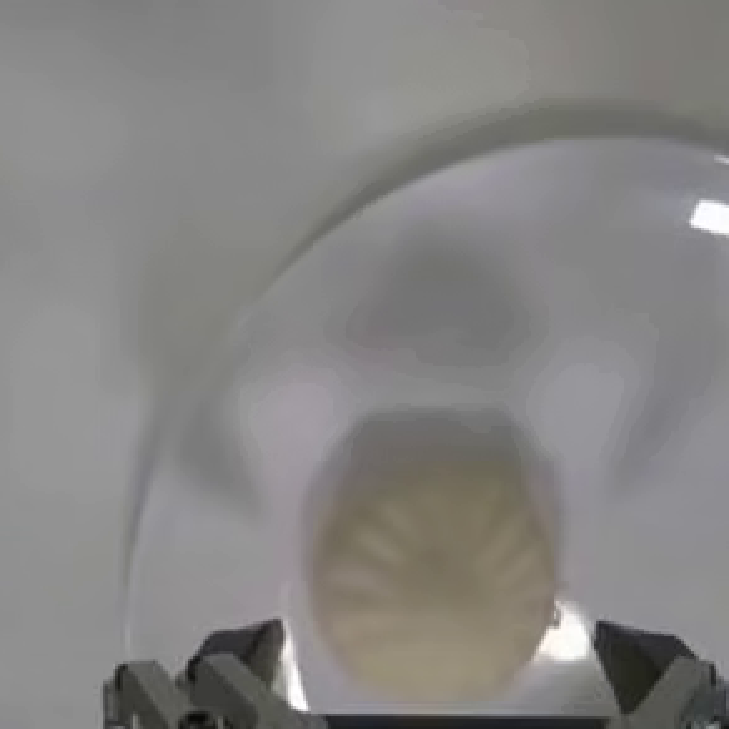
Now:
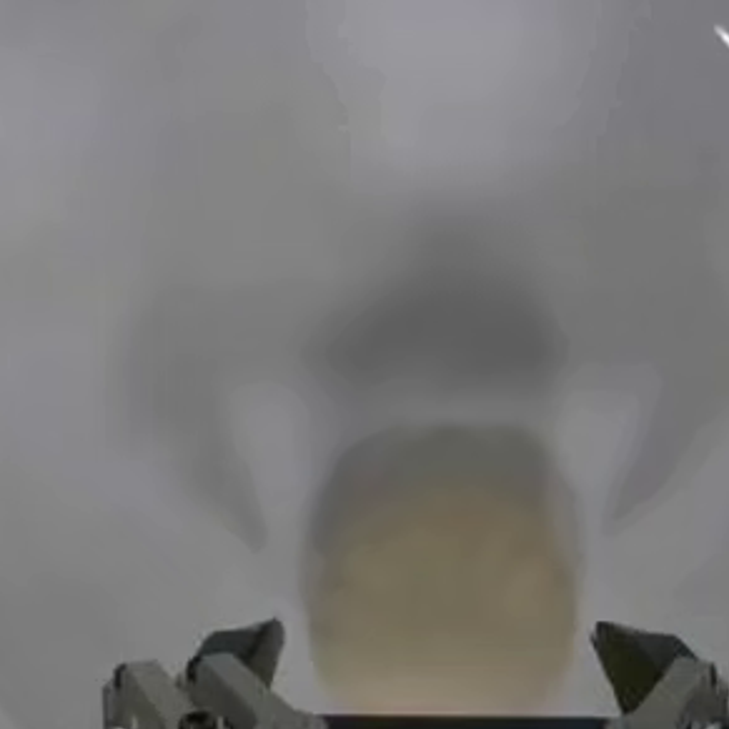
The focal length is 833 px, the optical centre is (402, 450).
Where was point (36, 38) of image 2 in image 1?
[272, 352]
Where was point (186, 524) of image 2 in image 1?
out of view
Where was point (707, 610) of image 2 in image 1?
out of view
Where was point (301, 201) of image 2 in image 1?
[490, 472]
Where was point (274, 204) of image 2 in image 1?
[466, 476]
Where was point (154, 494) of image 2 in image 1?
out of view
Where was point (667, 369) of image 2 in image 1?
out of view
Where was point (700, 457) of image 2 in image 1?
out of view
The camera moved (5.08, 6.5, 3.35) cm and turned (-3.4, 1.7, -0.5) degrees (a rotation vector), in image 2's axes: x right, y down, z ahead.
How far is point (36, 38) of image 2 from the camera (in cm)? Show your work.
Same point in image 1: (272, 352)
Lens distortion: small
Without the rotation = (272, 352) rotated by (3.4, -1.7, 0.5) degrees = (246, 300)
Disparity in y = 300 - 38 = 262 px
Pixels from centre = 300 - 450 = -150 px
Depth = (focal length * move down - pixels from centre * move ahead) / disparity = (833 * 6.5 - (-150) * 3.35) / 262 = (5414.5 - (-502.5)) / 262 = 5917 / 262 = 22.6 cm
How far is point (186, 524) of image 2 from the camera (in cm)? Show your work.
Same point in image 1: out of view, so can't triangulate
Depth ≈ 24.9 cm
